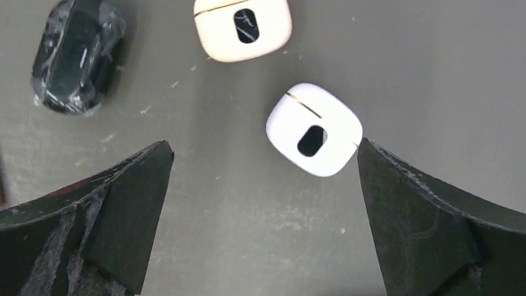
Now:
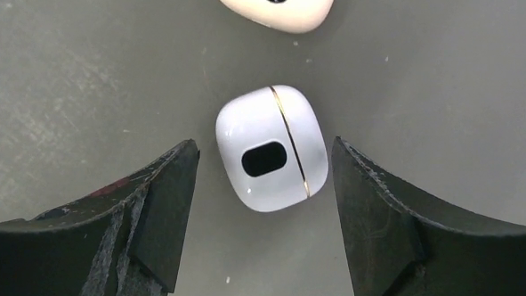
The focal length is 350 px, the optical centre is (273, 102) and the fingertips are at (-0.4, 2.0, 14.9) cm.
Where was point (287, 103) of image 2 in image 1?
[304, 97]
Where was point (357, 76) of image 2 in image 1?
[339, 44]
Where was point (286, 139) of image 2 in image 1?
[318, 120]
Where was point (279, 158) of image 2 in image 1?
[321, 134]
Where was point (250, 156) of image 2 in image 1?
[302, 144]
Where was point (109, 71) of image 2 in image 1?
[184, 148]
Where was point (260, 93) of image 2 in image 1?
[283, 101]
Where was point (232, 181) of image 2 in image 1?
[300, 165]
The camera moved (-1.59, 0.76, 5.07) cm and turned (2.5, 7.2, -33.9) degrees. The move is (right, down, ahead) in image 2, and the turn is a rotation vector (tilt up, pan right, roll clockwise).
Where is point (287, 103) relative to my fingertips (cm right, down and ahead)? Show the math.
Match in image 1: (304, 97)
Lens distortion: small
With the camera's turn undone = (304, 97) rotated by (-2.5, -7.2, 33.9) degrees = (256, 117)
Parallax in x = 256 − 287 = -31 px
Pixels from centre = 256 − 273 = -17 px
Depth = (focal length × move right − pixels from centre × move ahead) ÷ parallax = (350 × (-1.59) − (-17) × 5.07) ÷ (-31) = (-556.5 − (-86.19)) ÷ (-31) = -470.31 ÷ (-31) = 15.2 cm
Right of the camera = (x − centre x) × depth ÷ focal length = (287 − 273) × 15.2 ÷ 350 = 0.6 cm
Down from the camera = (y − centre y) × depth ÷ focal length = (103 − 102) × 15.2 ÷ 350 = 0.0 cm
From the fingertips = (right, down, depth) − fingertips = (0.6, 0.0, 15.2) − (-0.4, 2.0, 14.9) = (1.0, -2.0, 0.3) cm
Between the fingers? no
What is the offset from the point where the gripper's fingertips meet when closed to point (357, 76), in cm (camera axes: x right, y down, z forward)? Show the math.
Match in image 1: (339, 44)
Lens distortion: small
With the camera's turn undone = (339, 44) rotated by (-2.5, -7.2, 33.9) degrees = (313, 93)
Parallax in x = 313 − 357 = -44 px
Pixels from centre = 313 − 273 = 40 px
Depth = (focal length × move right − pixels from centre × move ahead) ÷ parallax = (350 × (-1.59) − 40 × 5.07) ÷ (-44) = (-556.5 − 202.8) ÷ (-44) = -759.3 ÷ (-44) = 17.3 cm
Right of the camera = (x − centre x) × depth ÷ focal length = (357 − 273) × 17.3 ÷ 350 = 4.2 cm
Down from the camera = (y − centre y) × depth ÷ focal length = (76 − 102) × 17.3 ÷ 350 = -1.3 cm
From the fingertips = (right, down, depth) − fingertips = (4.2, -1.3, 17.3) − (-0.4, 2.0, 14.9) = (4.6, -3.3, 2.4) cm
Between the fingers? no
